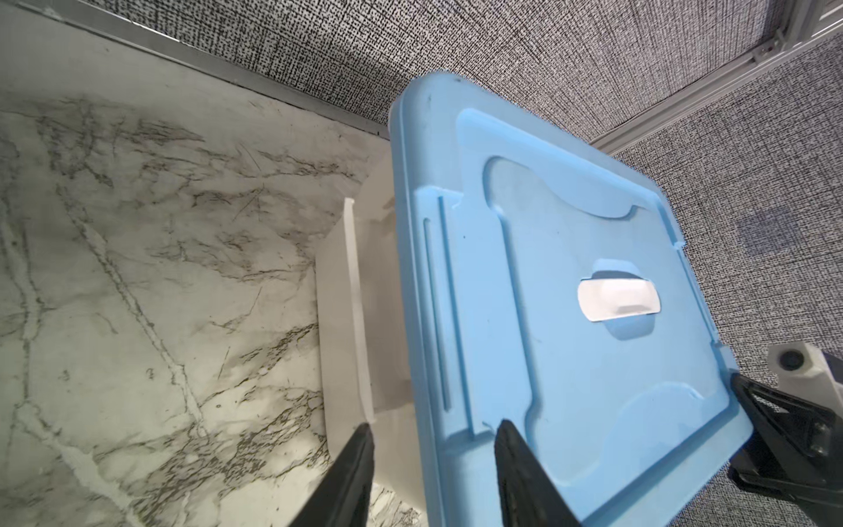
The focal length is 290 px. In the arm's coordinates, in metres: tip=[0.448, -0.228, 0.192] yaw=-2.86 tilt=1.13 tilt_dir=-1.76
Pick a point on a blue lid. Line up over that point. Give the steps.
Blue lid: at (525, 214)
Spot straight below the gripper: (256, 437)
Gap right in the picture ≈ 0.065 m
Gap up in the picture ≈ 0.110 m
Picture right, in the arm's axes = (cos(yaw), sin(yaw)) = (cos(-2.86), sin(-2.86)) = (-0.961, -0.278)
Picture up, in the arm's axes = (-sin(yaw), cos(yaw)) = (0.278, -0.961)
Move = gap right · picture right + gap up · picture up = 0.065 · (-0.961, -0.278) + 0.110 · (0.278, -0.961) = (-0.032, -0.124) m
New position = tip + move = (0.448, -0.228) + (-0.032, -0.124) = (0.416, -0.352) m
Length of the move = √((-0.032)² + (-0.124)²) = 0.128 m
Lined up before the move (within 0.02 m)? 0.128 ≥ 0.02, so no
